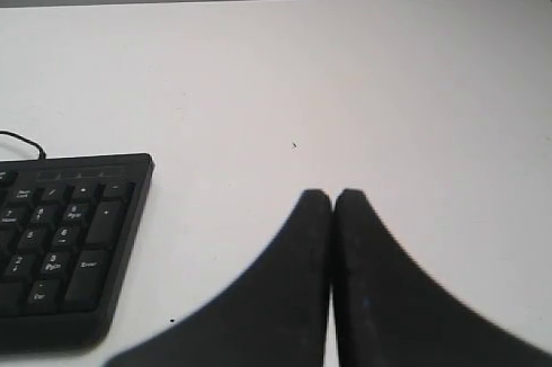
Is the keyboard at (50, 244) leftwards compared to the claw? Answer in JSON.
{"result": true}
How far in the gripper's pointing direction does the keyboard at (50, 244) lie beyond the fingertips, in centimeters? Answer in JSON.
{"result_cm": 17.6}
